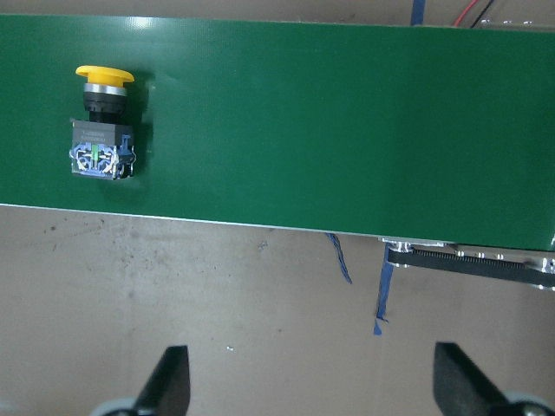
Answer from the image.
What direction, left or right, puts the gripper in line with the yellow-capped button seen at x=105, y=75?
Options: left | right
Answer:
left
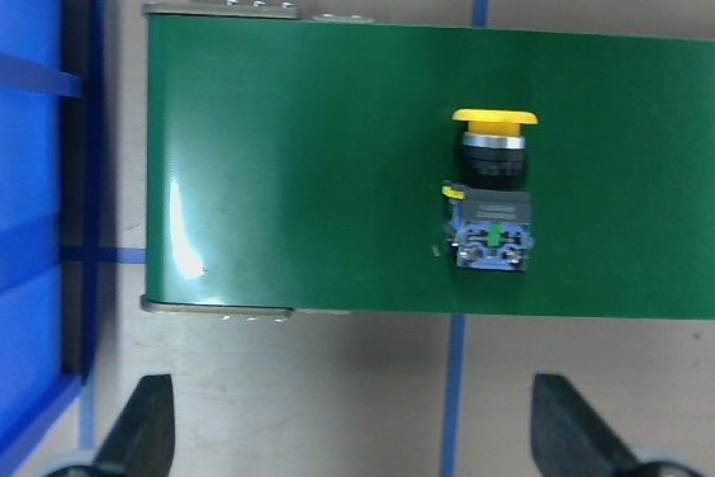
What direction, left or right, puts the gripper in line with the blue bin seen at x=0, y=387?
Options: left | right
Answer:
left
